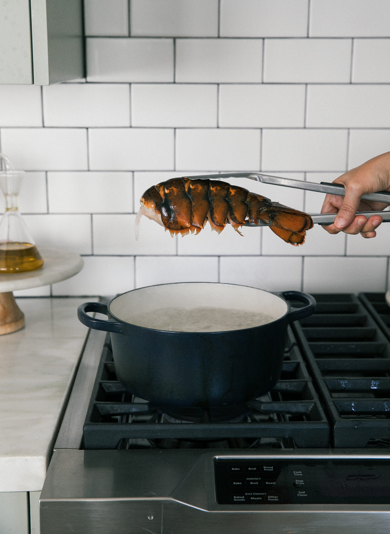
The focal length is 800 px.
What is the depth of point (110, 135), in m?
1.44
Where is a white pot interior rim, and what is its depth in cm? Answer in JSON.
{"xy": [196, 299], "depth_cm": 123.2}
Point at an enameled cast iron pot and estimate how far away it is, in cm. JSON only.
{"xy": [198, 351], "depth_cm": 102.3}
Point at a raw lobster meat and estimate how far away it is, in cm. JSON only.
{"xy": [217, 209], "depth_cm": 113.9}
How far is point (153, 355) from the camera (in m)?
1.04
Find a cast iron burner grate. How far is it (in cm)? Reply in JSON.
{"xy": [211, 425], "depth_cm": 102.7}
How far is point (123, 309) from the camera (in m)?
1.17
